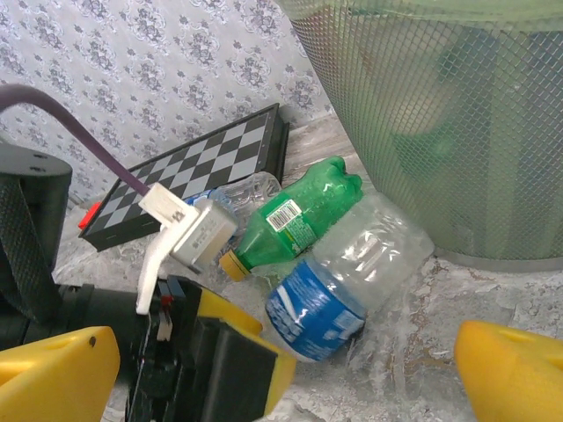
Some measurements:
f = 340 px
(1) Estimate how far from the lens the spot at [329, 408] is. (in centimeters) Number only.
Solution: 23.9
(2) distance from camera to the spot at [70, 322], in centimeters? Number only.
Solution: 18.1
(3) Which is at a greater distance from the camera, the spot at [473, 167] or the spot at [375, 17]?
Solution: spot at [473, 167]
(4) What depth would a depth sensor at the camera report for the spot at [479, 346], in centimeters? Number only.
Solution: 8.3
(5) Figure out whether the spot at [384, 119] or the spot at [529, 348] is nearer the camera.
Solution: spot at [529, 348]
